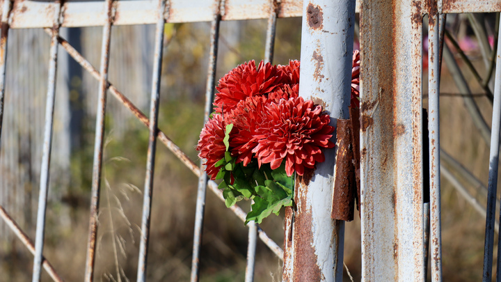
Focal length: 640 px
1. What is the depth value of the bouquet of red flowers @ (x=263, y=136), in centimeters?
Close to 90.7 cm.
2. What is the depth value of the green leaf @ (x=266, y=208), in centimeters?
Close to 97.6 cm.
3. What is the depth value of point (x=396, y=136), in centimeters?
Close to 90.4 cm.
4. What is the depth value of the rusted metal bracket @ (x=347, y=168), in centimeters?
Close to 92.4 cm.
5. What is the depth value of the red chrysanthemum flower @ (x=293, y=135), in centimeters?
Close to 89.4 cm.
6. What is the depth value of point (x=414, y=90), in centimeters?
Close to 89.6 cm.
